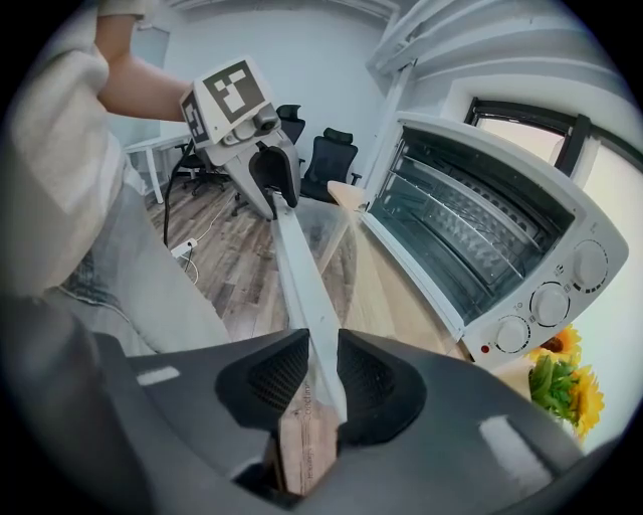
the spot at <404, 337> distance from viewpoint = 18 cm
the spot at <442, 333> range from camera = 20 cm
foreground pick, the spot at <399, 328> vs the spot at <345, 383> = the spot at <345, 383>
distance to the spot at <461, 276> minus distance to the spot at <431, 320> = 10 cm
distance camera to the spot at <239, 242> = 120 cm
